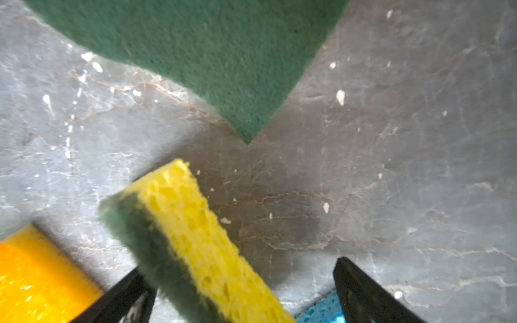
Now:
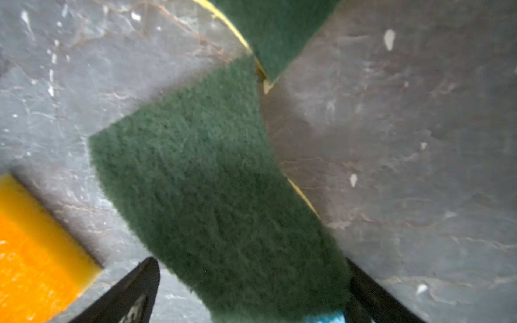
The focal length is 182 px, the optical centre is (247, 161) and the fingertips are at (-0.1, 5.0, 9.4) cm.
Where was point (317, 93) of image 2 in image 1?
[288, 141]
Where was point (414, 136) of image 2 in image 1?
[371, 169]
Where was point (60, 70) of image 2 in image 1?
[75, 137]
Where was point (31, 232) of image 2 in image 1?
[52, 275]
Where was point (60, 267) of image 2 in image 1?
[77, 303]
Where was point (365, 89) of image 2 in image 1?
[326, 135]
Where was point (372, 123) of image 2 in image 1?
[336, 161]
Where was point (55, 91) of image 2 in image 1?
[71, 154]
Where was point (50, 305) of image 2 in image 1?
out of view
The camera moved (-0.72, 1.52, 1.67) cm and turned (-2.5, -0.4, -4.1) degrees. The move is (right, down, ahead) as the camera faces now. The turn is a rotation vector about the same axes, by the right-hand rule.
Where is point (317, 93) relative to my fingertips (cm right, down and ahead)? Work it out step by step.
Same point in image 1: (288, 141)
Lens distortion: small
With the camera's turn undone = (288, 141) rotated by (2.5, 0.4, 4.1) degrees = (291, 136)
Disparity in y = 136 - 93 = 43 px
Pixels from centre = 136 - 161 = -25 px
Depth = (focal length * move down - pixels from centre * move ahead) / disparity = (182 * 1.52 - (-25) * 1.67) / 43 = (276.64 - (-41.75)) / 43 = 318.39 / 43 = 7.4 cm
Right of the camera ≈ 2.9 cm
Down from the camera ≈ -2.6 cm
Offset = (right, down, depth) - fingertips = (2.9, -2.6, 7.4) - (-0.1, 5.0, 9.4) = (3.0, -7.6, -2.0) cm
Between the fingers? no
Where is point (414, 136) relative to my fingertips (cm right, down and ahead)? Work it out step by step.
Same point in image 1: (371, 169)
Lens distortion: small
With the camera's turn undone = (371, 169) rotated by (2.5, 0.4, 4.1) degrees = (372, 170)
Disparity in x = 372 - 414 = -42 px
Pixels from centre = 372 - 247 = 125 px
Depth = (focal length * move right - pixels from centre * move ahead) / disparity = (182 * (-0.72) - 125 * 1.67) / (-42) = (-131.04 - 208.75) / (-42) = -339.79 / (-42) = 8.1 cm
Right of the camera = (x - centre x) * depth / focal length = (414 - 247) * 8.1 / 182 = 7.4 cm
Down from the camera = (y - centre y) * depth / focal length = (136 - 161) * 8.1 / 182 = -1.1 cm
Offset = (right, down, depth) - fingertips = (7.4, -1.1, 8.1) - (-0.1, 5.0, 9.4) = (7.5, -6.1, -1.3) cm
Between the fingers? no
